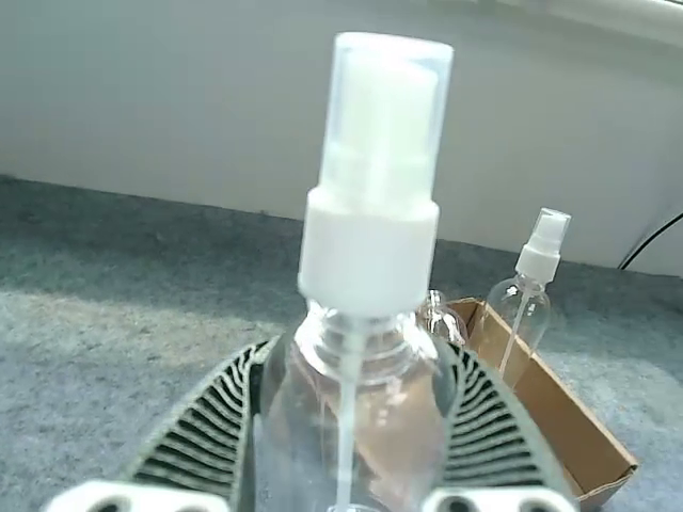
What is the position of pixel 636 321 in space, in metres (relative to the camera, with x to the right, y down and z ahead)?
(0.288, 0.066, 0.493)

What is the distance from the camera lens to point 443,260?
512 millimetres

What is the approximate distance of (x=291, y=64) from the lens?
437 millimetres

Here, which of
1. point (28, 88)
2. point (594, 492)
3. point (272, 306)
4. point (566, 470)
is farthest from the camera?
point (28, 88)

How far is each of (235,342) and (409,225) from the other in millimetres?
303

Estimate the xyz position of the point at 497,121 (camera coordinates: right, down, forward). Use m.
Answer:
(0.142, -0.134, 0.476)

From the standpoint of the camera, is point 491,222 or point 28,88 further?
point 491,222

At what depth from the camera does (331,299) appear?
81mm

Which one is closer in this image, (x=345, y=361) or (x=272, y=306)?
(x=345, y=361)

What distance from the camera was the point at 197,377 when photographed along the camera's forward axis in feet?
1.062

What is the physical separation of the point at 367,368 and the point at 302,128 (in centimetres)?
41.5

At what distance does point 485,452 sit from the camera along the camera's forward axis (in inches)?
3.28

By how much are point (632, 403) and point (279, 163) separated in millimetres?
382

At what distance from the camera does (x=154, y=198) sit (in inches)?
19.63

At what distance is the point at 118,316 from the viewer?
0.355 m

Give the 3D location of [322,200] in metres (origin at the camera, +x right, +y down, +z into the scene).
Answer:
(-0.005, -0.009, 0.079)

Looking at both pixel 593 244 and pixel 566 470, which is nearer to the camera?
pixel 566 470

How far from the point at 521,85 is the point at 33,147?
0.472m

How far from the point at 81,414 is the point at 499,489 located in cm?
28.4

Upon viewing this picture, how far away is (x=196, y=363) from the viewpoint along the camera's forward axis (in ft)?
1.094

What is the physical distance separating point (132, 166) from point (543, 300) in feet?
1.319

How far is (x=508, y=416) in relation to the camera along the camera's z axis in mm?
86

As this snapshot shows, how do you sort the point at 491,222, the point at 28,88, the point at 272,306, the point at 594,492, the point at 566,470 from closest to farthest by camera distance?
the point at 594,492, the point at 566,470, the point at 272,306, the point at 28,88, the point at 491,222
